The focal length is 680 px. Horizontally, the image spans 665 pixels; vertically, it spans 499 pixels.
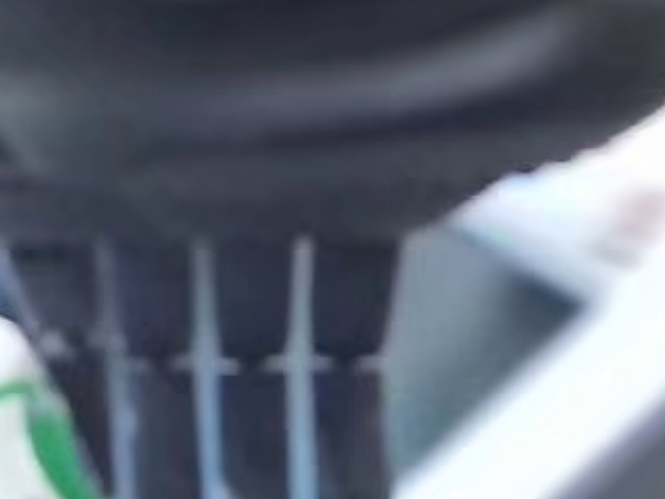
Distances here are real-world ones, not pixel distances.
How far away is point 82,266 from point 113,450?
3.9 cm

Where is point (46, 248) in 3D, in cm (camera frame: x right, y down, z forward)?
(-4.2, 0.0, 9.8)

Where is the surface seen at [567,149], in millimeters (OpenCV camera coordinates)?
(20, -8, 65)

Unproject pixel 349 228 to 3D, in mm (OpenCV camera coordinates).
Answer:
(2, -2, 75)

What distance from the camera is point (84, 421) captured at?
0.119m

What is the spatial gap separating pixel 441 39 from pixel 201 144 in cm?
2.0

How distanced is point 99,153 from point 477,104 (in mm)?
30

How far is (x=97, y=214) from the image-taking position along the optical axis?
2.59 inches

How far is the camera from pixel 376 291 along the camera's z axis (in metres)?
0.112

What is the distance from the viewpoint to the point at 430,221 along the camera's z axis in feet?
0.248

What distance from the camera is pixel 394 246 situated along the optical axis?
0.108 m

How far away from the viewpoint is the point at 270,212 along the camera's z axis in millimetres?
70

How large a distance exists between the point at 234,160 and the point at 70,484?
86mm

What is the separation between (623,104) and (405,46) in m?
0.020

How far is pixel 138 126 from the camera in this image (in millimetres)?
54

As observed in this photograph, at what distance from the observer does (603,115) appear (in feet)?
0.203

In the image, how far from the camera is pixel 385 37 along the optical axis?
5.4 cm
